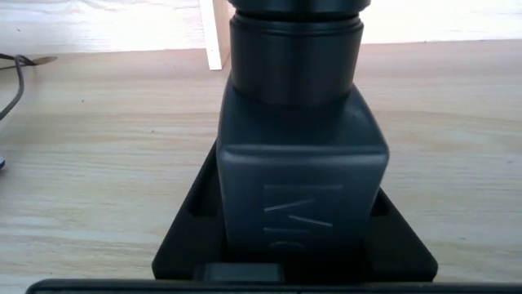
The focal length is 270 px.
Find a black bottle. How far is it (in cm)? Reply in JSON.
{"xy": [303, 153], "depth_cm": 5.7}
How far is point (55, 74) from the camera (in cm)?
41.7
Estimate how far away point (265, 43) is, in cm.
6.1
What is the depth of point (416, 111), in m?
0.260
